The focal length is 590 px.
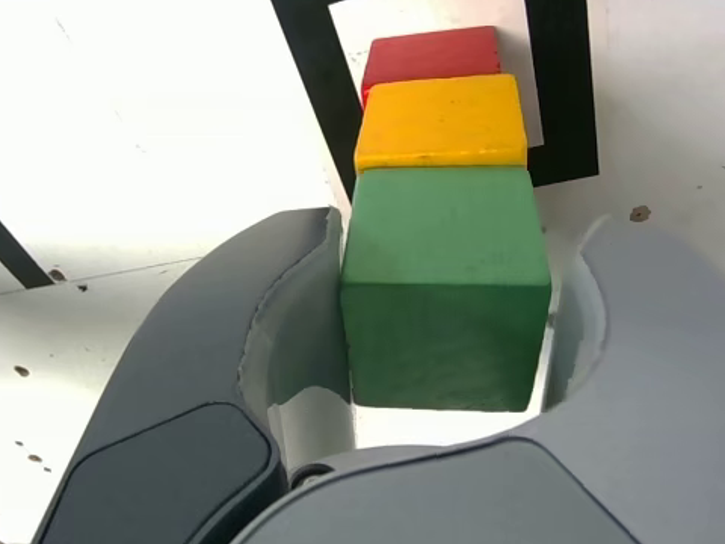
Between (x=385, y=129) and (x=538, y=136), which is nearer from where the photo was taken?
(x=385, y=129)

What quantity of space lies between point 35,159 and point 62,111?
0.105 feet

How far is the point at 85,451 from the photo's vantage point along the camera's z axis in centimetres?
7.0

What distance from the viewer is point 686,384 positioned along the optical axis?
0.067 m

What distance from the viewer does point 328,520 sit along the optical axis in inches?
2.24

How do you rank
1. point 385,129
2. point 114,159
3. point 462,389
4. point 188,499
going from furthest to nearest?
point 114,159
point 385,129
point 462,389
point 188,499

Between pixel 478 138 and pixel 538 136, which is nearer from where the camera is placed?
pixel 478 138

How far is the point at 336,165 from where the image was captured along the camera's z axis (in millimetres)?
237

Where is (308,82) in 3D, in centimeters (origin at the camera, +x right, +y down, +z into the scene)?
(-2.0, -6.9, 21.4)

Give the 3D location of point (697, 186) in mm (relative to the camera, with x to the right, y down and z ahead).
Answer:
(126, -32, 227)

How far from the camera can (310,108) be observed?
8.69 inches

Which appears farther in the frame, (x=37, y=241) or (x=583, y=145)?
(x=37, y=241)

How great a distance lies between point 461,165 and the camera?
0.131 m

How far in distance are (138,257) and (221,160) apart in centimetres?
7.7

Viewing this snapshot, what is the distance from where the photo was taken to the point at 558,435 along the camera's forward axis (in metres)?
0.063

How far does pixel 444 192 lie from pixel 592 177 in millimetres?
128

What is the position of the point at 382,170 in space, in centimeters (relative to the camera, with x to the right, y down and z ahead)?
(0.4, -2.3, 13.2)

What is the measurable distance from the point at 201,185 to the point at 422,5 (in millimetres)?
117

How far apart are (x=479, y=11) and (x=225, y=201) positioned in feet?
0.420

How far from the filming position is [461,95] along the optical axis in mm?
151

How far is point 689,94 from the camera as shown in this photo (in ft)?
0.669

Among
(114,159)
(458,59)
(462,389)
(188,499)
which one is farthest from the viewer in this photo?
(114,159)

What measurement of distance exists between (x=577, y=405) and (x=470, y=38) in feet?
0.500
